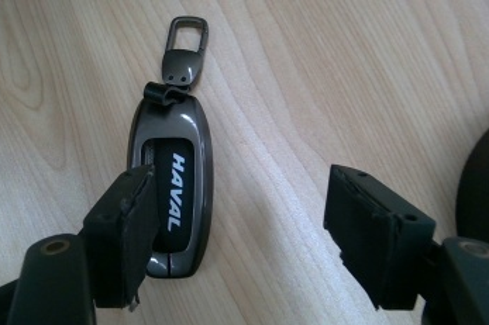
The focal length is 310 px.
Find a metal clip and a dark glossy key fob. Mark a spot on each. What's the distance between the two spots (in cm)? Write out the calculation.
Metal clip: pixel (181, 61), depth ≈ 16.0 cm
Dark glossy key fob: pixel (171, 138), depth ≈ 14.6 cm
Offset in the image plane ≈ 4.2 cm
Depth offset = 16.0 - 14.6 = 1.4 cm
Distance = √(offset in the image plane² + depth offset²) = √(4.2² + 1.4²) = 4.4 cm
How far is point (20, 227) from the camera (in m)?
0.16
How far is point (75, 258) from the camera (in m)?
0.06
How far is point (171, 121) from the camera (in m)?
0.14
